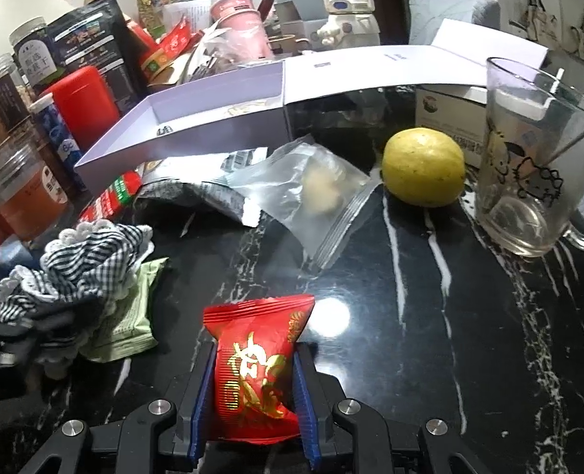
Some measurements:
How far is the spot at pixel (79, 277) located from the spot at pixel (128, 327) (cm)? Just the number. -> 4
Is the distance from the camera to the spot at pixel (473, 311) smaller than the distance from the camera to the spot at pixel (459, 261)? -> Yes.
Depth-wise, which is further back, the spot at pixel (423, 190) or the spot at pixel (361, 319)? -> spot at pixel (423, 190)
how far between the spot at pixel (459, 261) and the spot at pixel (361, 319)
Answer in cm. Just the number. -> 8
